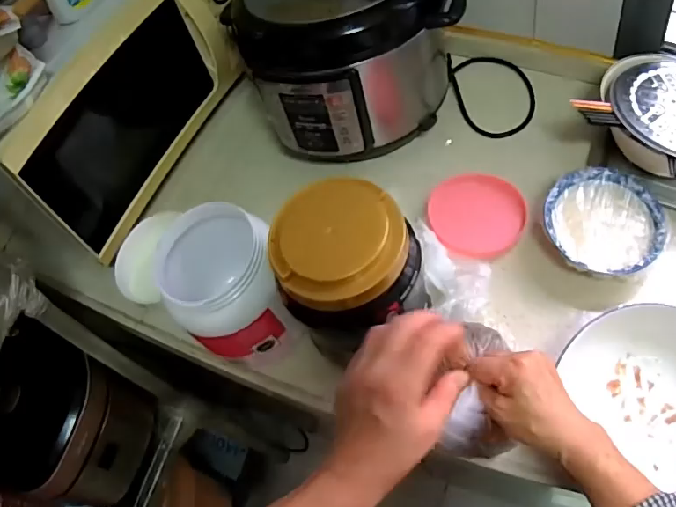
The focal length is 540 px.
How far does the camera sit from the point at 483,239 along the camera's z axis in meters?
0.627

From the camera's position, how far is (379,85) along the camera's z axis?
693 millimetres

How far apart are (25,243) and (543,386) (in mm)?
817

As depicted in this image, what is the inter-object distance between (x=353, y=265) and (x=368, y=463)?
169 mm

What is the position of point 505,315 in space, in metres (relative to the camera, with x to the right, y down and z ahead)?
(0.184, 0.069, 0.576)

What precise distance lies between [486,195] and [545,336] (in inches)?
7.89

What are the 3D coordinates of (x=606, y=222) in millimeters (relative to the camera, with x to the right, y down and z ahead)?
(305, -37, 567)

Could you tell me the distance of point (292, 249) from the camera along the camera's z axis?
460 millimetres

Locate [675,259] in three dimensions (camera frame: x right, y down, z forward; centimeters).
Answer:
(41.4, 0.4, 57.6)

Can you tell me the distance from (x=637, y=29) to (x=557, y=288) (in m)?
0.388

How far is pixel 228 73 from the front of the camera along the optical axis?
81.2 centimetres

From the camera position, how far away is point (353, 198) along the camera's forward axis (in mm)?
469

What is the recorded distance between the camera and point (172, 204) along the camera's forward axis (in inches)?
31.03

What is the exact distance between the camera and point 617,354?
51.8cm

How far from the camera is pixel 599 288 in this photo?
0.580m

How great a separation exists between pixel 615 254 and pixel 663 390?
6.31 inches

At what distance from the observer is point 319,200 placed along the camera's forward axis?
0.475 m

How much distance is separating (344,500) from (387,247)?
21.2 centimetres
